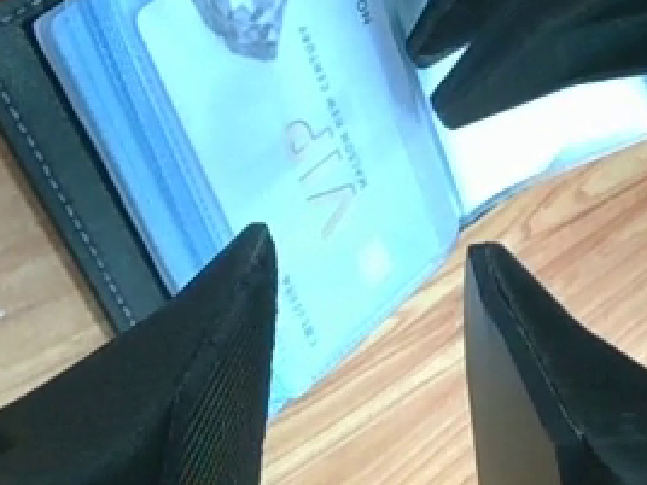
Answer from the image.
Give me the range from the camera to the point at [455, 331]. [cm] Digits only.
27.0
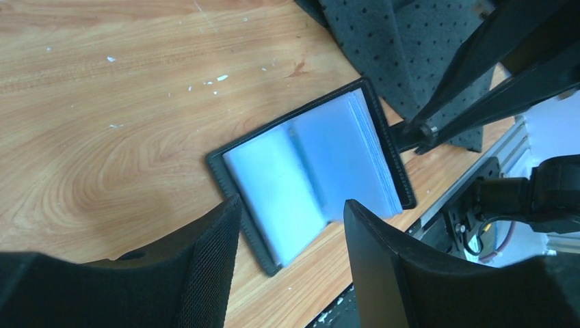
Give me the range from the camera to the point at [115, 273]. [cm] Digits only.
4.5
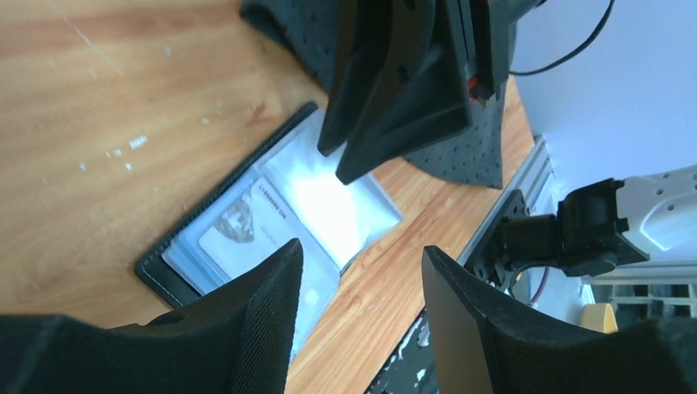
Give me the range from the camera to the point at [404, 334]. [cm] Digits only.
31.5
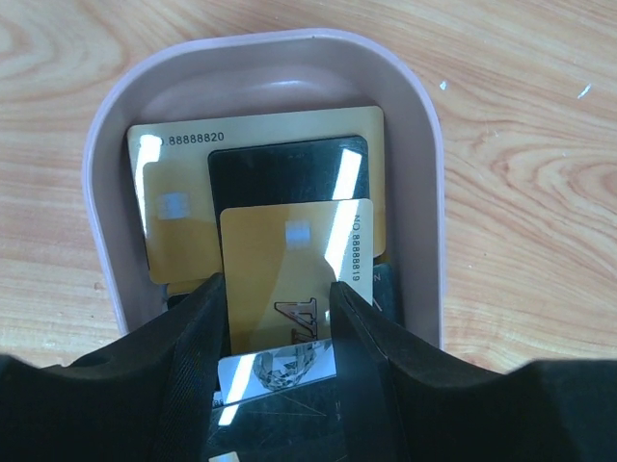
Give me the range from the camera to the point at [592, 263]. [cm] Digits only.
20.3
